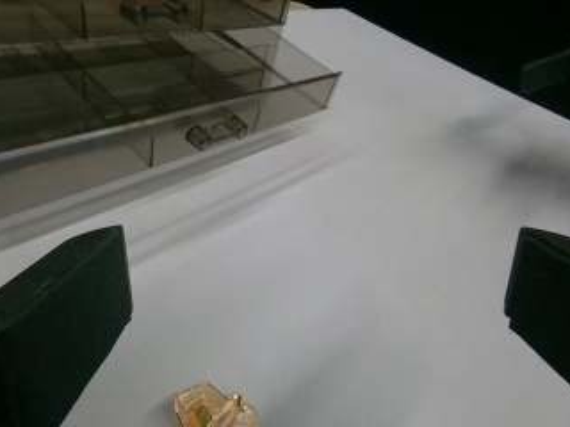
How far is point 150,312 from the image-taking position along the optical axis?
0.582ft

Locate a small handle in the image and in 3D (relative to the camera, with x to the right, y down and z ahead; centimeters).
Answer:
(218, 132), at (-3.5, -4.3, 20.5)

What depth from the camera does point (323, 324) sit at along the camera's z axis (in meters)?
0.195

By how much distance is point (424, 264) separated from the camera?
9.67 inches

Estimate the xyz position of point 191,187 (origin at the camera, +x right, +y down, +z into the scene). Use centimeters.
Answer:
(-5.9, -1.6, 24.5)

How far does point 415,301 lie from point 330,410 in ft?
0.283

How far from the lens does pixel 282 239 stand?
0.760ft

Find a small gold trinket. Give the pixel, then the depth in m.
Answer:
(216, 410), 0.143 m

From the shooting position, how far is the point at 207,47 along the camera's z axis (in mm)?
251

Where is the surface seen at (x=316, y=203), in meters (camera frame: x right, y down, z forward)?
(0.021, -0.007, 0.263)

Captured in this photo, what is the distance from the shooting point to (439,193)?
0.311 m

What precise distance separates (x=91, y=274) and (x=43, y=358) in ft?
0.054

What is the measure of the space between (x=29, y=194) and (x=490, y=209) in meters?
0.313

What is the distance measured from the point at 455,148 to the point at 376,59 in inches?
7.59

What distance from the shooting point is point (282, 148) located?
0.993 ft

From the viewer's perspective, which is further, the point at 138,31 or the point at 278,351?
the point at 138,31

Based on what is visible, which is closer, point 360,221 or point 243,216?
point 243,216

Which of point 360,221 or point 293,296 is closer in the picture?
point 293,296

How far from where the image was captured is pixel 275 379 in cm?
16.8
